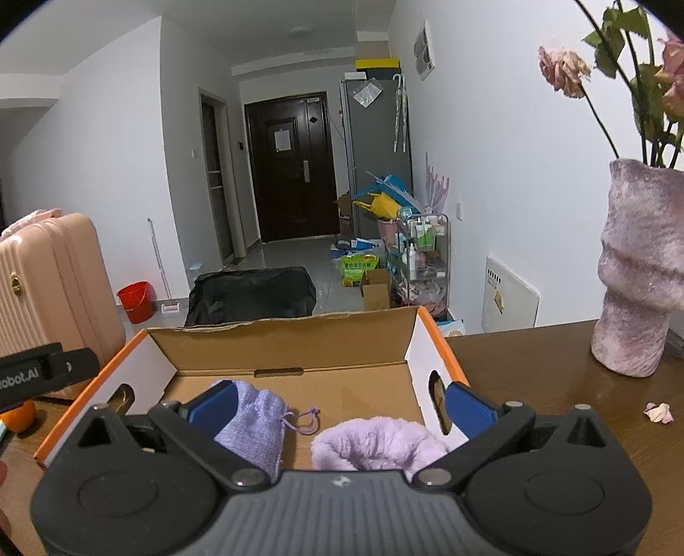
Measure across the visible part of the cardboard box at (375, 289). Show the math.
Physical size: about 18.3 cm
Edge pixels: (361, 289), (390, 289)
Apparent size = 390 - 361 = 29 px
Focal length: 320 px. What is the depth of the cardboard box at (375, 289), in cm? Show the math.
Depth = focal length * physical size / apparent size = 320 * 18.3 / 29 = 201.9 cm
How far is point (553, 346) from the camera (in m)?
0.344
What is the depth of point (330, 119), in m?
3.885
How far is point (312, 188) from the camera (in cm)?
432.3
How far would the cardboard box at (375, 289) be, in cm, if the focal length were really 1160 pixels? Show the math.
Depth = focal length * physical size / apparent size = 1160 * 18.3 / 29 = 732.0 cm
